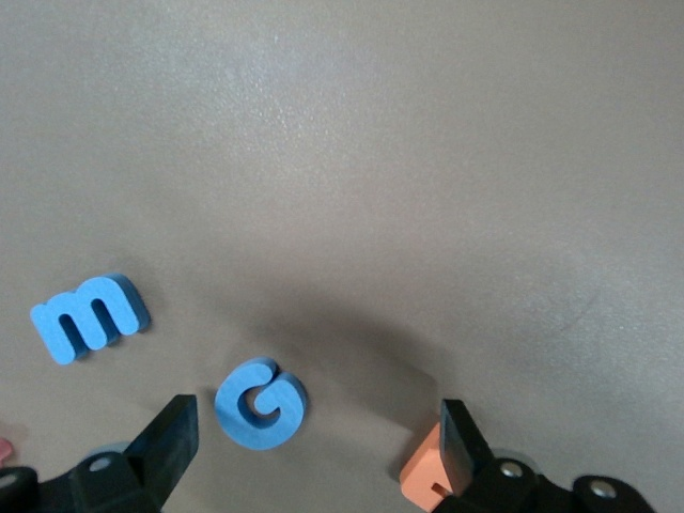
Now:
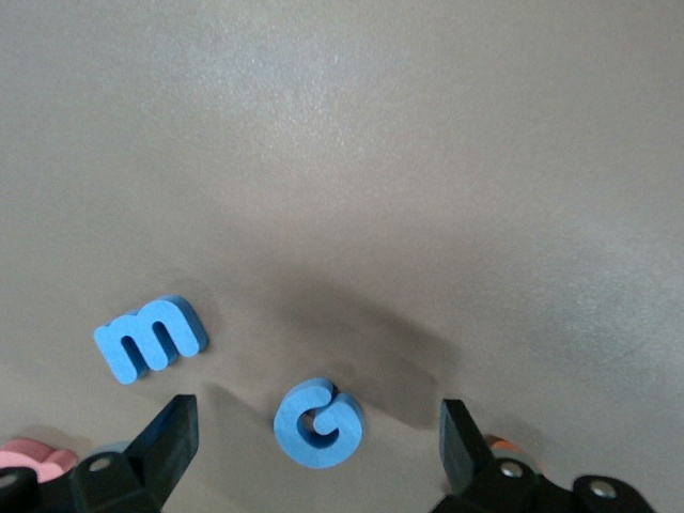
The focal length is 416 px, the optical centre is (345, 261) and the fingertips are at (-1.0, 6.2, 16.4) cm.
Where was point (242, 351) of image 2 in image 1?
[186, 331]
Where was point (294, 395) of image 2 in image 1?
[236, 374]
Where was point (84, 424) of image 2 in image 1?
[21, 410]
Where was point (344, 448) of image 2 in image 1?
[285, 428]
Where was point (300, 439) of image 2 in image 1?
[241, 419]
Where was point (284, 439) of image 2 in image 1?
[224, 418]
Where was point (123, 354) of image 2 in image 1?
[61, 333]
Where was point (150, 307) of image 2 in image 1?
[89, 283]
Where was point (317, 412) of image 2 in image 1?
[258, 390]
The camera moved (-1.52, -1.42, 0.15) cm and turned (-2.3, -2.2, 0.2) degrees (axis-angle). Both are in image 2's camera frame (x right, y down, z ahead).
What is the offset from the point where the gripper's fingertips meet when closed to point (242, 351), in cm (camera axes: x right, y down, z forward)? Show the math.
In image 1: (186, 331)
Lens distortion: small
Without the rotation = (186, 331) rotated by (2.3, 2.2, -0.2) degrees = (205, 314)
Shift in x = 205 - 242 = -37 px
Pixels from centre = 205 - 345 = -140 px
Depth = (focal length · move right - pixels from centre · move ahead) / shift = (416 · (-1.52) - (-140) · 0.15) / (-37) = (-632.32 - (-21)) / (-37) = -611.32 / (-37) = 16.5 cm
Right of the camera = (x - centre x) · depth / focal length = (242 - 345) · 16.5 / 416 = -4.1 cm
Down from the camera = (y - centre y) · depth / focal length = (351 - 261) · 16.5 / 416 = 3.6 cm
Offset = (right, down, depth) - fingertips = (-4.1, 3.6, 16.5) - (-1.0, 6.2, 16.4) = (-3.1, -2.6, 0.1) cm
Between the fingers? no
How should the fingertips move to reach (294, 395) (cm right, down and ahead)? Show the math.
In image 1: (236, 374)
Lens distortion: small
Without the rotation = (236, 374) rotated by (2.3, 2.2, -0.2) degrees = (254, 356)
Shift in x = 254 - 294 = -40 px
Pixels from centre = 254 - 345 = -91 px
Depth = (focal length · move right - pixels from centre · move ahead) / shift = (416 · (-1.52) - (-91) · 0.15) / (-40) = (-632.32 - (-13.65)) / (-40) = -618.67 / (-40) = 15.5 cm
Right of the camera = (x - centre x) · depth / focal length = (294 - 345) · 15.5 / 416 = -1.9 cm
Down from the camera = (y - centre y) · depth / focal length = (395 - 261) · 15.5 / 416 = 5.0 cm
Offset = (right, down, depth) - fingertips = (-1.9, 5.0, 15.5) - (-1.0, 6.2, 16.4) = (-0.9, -1.2, -0.9) cm
Between the fingers? maybe
